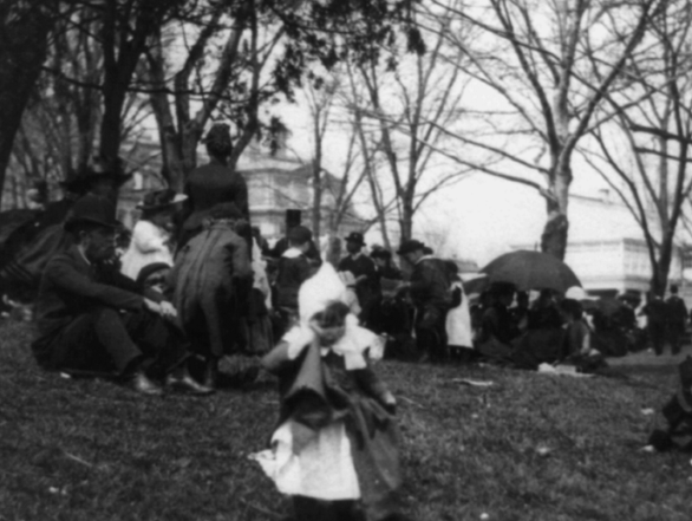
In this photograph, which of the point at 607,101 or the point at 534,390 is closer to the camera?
the point at 534,390

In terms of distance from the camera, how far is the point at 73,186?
1181cm

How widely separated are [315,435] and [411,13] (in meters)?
13.3

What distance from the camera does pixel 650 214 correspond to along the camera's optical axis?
120ft

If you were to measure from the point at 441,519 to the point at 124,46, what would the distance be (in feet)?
30.8

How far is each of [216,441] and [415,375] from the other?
176 inches

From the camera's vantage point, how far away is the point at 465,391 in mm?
11419

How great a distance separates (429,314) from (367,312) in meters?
0.72

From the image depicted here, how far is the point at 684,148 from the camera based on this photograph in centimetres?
2185

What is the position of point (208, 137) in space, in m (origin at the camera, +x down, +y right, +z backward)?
(-0.98, -1.10, -10.21)

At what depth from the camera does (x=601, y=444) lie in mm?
9628

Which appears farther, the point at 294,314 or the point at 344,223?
the point at 344,223

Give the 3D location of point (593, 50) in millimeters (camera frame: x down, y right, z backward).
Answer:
(-3316, 3903, -20075)

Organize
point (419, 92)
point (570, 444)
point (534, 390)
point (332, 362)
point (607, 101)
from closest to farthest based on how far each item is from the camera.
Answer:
point (332, 362) < point (570, 444) < point (534, 390) < point (607, 101) < point (419, 92)

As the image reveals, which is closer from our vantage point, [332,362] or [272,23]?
[332,362]

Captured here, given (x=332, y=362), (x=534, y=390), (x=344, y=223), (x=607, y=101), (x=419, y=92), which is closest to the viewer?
(x=332, y=362)

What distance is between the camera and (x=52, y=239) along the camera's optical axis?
1253cm

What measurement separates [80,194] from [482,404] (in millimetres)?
4265

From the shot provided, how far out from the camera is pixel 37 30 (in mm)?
14125

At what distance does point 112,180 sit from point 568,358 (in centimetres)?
657

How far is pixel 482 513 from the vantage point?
7.11 m

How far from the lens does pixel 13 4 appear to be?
538 inches

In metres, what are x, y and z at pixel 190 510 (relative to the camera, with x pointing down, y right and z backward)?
(1.29, -0.80, -6.58)
